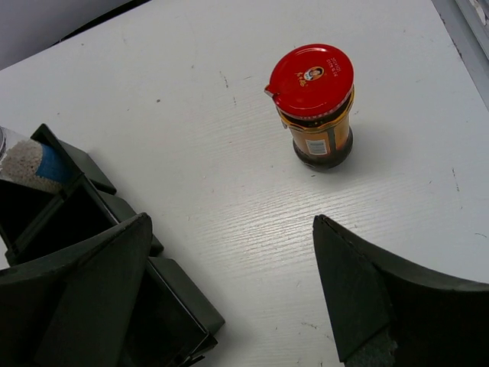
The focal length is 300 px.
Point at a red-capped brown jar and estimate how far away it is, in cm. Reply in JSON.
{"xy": [313, 103], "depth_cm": 22.7}
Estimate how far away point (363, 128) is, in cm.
34.7
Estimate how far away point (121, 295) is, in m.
0.114
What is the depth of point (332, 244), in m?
0.119
